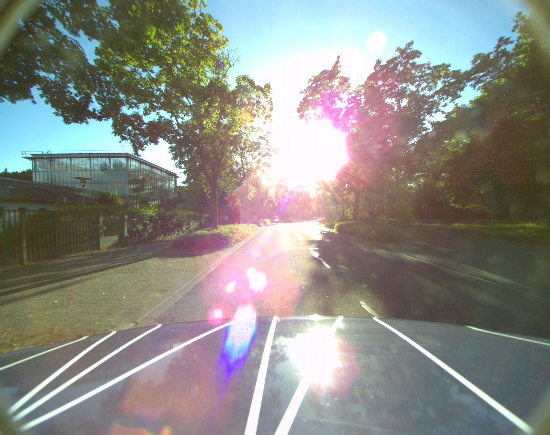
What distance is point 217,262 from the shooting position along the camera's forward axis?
7.06 m

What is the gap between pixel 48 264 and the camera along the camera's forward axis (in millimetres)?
6511

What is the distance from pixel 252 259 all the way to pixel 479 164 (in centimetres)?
1677

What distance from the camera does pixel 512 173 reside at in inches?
464

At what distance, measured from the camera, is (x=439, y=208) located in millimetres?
34161

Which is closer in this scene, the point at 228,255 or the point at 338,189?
the point at 228,255

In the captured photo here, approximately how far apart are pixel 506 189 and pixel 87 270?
2161 centimetres

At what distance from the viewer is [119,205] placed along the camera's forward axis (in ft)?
46.5

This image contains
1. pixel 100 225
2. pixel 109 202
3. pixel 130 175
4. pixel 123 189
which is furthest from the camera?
pixel 123 189

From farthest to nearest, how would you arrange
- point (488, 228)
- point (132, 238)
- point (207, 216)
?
point (207, 216) > point (488, 228) > point (132, 238)

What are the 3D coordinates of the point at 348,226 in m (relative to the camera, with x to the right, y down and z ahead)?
(6.04, 0.60, 16.01)

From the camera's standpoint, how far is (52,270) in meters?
5.94

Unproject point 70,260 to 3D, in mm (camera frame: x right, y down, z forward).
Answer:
(-7539, 1492, 7084)

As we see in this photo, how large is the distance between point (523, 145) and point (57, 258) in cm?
2184

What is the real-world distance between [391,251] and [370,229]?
3.57 meters

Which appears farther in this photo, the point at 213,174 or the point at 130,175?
the point at 130,175

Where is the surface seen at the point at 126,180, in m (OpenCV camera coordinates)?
(-23.89, -6.23, 30.85)

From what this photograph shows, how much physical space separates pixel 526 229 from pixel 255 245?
53.9 ft

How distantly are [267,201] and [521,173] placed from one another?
55.7 m

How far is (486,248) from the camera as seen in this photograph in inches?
316

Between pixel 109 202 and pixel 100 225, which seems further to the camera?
pixel 109 202

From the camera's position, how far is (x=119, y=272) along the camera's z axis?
5.70m

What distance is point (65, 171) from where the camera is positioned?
3050 centimetres
